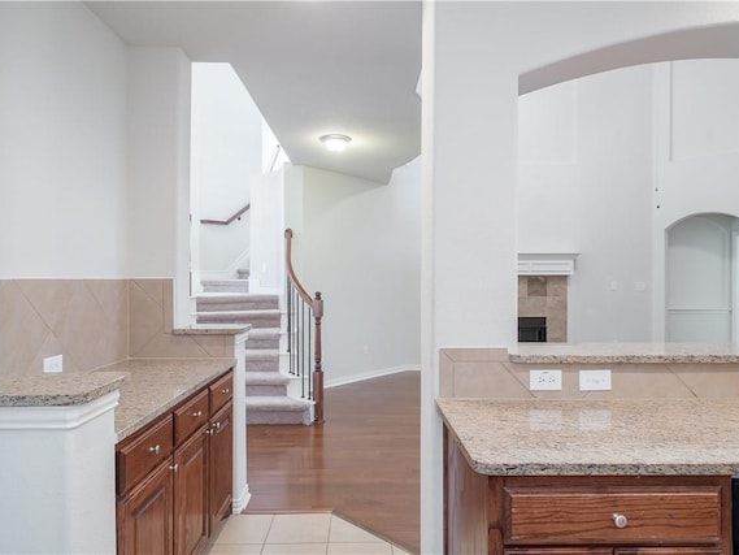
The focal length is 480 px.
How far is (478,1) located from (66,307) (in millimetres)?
2238

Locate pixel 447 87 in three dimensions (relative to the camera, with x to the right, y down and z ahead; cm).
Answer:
(30, -72, 183)

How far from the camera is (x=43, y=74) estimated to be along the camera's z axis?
84.2 inches

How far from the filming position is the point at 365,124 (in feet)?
14.6

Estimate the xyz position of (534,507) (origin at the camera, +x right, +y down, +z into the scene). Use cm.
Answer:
(43, 60, 125)

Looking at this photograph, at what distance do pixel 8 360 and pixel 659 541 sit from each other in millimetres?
2305

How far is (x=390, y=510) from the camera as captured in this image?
2995 millimetres

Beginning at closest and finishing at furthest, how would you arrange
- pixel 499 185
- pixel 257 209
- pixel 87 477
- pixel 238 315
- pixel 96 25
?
pixel 87 477, pixel 499 185, pixel 96 25, pixel 238 315, pixel 257 209

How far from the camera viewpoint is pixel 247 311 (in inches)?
219

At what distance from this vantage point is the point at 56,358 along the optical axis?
7.24 ft

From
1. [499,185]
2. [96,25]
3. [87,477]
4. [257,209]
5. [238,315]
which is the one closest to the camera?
[87,477]

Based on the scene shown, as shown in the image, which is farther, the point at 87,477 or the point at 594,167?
the point at 594,167

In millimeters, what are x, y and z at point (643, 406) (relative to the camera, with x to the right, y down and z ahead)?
(995, 467, 1747)

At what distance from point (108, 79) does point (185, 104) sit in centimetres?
46

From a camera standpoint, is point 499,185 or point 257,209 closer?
point 499,185

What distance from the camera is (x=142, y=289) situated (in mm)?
2880

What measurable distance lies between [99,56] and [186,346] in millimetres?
1641

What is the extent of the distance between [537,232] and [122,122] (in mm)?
5840

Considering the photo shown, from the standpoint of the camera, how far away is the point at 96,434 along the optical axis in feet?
4.46

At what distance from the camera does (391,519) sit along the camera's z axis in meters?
2.88

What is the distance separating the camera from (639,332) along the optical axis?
22.9 ft

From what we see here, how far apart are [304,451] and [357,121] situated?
290cm

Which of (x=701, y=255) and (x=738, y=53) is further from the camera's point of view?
(x=701, y=255)
